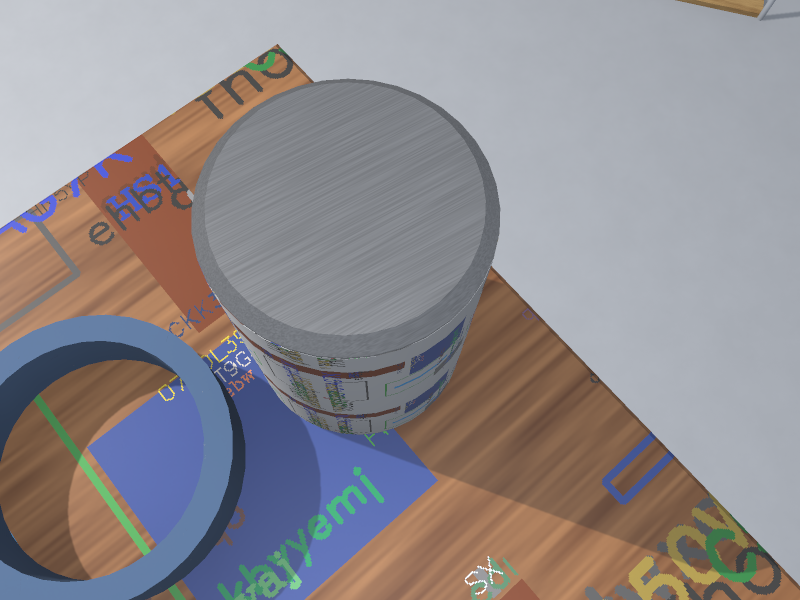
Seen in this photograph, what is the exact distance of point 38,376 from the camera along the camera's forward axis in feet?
0.86

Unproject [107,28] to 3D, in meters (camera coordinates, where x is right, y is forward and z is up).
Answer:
(-0.548, 1.412, 0.509)

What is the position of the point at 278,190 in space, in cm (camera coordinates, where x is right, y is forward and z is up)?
(-2.9, 17.8, 2.6)

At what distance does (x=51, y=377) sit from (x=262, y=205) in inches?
5.50

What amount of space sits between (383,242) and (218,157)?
45mm

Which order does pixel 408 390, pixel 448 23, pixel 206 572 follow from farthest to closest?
pixel 448 23 → pixel 206 572 → pixel 408 390

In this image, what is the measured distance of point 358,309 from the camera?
0.17 meters

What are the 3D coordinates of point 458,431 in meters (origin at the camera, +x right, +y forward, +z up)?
(0.021, 0.270, -0.047)

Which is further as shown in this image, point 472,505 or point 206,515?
point 472,505

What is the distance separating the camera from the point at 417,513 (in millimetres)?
260

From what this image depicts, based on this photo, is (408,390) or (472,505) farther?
(472,505)

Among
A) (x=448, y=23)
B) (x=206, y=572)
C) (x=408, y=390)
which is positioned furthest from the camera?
(x=448, y=23)

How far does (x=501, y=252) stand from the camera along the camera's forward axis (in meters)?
1.27

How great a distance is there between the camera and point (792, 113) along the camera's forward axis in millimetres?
1379

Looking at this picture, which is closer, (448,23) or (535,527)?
(535,527)

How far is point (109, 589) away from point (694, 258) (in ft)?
3.98

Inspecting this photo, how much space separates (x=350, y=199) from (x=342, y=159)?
1.1 cm

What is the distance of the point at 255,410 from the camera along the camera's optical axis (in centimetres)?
27.1

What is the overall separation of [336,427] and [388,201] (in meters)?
0.10

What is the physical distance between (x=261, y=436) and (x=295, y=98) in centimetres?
13.0

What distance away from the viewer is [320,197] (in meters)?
0.18

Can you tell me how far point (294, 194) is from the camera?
17.7cm

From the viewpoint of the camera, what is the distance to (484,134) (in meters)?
1.35
